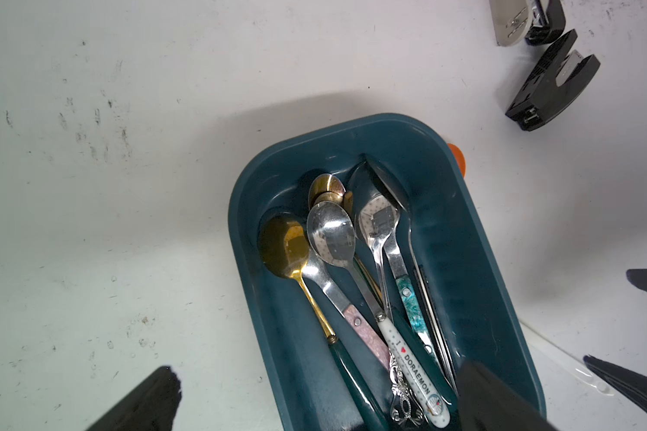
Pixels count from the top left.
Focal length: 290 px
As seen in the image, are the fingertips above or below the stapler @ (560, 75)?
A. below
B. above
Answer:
A.
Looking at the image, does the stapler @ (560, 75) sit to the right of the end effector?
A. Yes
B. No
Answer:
A.
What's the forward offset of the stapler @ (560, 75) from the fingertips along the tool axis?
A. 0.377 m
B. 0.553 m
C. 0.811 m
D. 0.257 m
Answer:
D.
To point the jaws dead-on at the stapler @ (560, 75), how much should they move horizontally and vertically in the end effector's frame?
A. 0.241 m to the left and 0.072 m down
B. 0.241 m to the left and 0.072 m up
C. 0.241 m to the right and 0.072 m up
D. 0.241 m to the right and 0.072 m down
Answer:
C.
